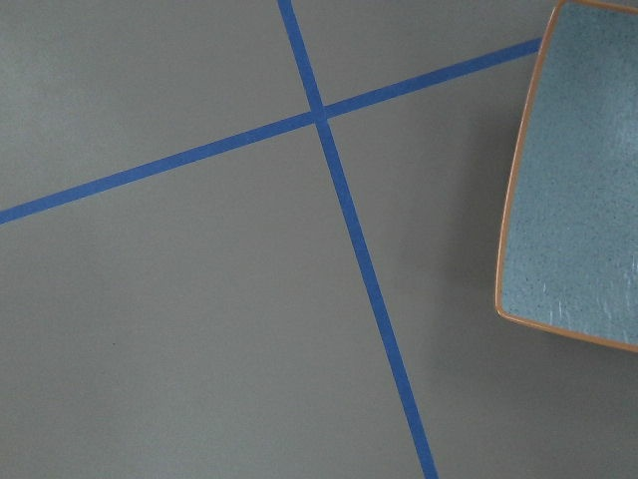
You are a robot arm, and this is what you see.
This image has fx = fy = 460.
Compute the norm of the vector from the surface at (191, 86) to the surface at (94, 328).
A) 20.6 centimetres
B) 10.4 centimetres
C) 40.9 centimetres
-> A
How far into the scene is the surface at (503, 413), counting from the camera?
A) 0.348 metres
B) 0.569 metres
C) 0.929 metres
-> A
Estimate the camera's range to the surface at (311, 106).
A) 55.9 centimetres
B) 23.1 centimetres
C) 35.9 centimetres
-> C
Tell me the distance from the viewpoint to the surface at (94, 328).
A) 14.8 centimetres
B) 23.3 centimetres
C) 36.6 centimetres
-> C
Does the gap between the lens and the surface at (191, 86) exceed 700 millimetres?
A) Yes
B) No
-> B
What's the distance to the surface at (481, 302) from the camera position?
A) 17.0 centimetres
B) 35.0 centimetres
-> B
